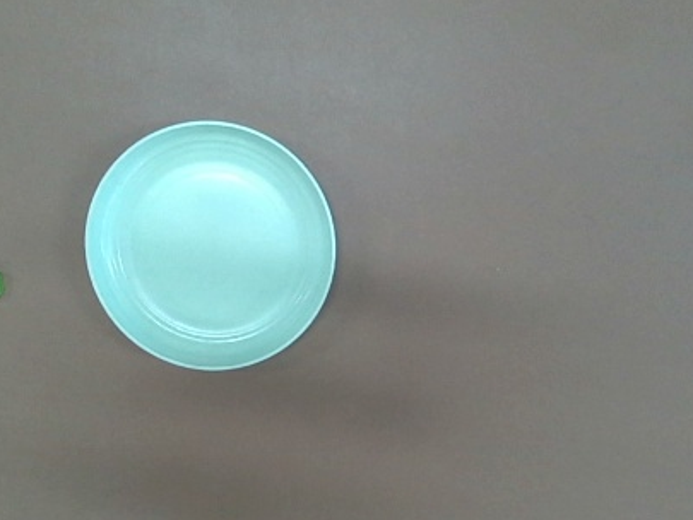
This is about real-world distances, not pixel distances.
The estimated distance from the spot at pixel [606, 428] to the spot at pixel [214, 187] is 40.2 cm.
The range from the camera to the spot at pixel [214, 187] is 53.5 cm.
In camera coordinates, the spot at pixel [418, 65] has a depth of 53.7 cm.
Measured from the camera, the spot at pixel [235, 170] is 53.4 cm away.
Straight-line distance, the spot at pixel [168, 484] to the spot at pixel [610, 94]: 49.6 cm.
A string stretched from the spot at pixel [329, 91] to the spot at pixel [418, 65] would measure 7.2 cm.
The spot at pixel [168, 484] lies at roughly 57.3 cm from the camera.
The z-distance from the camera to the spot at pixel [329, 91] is 53.5 cm.
